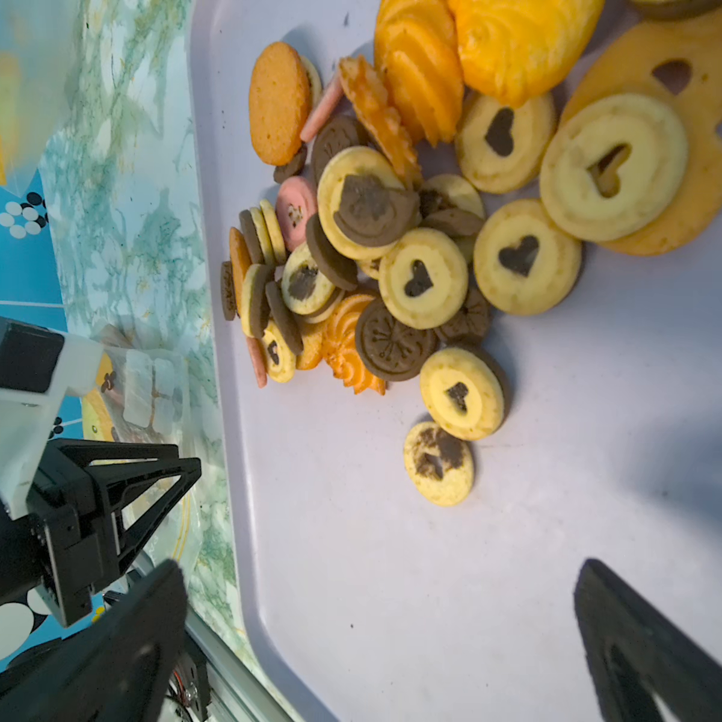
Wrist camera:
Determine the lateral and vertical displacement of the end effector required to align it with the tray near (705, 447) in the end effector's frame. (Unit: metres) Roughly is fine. 0.08 metres right, 0.02 metres up.
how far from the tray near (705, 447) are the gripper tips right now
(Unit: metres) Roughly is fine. About 0.09 metres.
